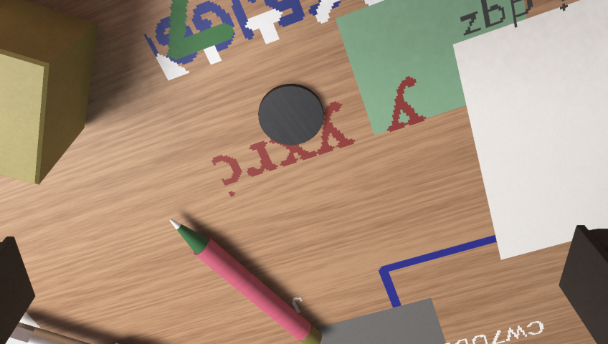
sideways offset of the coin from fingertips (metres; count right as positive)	-0.002
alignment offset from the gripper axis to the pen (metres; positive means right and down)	(-0.019, +0.078)
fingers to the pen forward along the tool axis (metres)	0.081
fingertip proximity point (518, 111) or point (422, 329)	point (518, 111)
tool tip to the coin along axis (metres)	0.084
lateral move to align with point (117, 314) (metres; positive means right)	-0.078
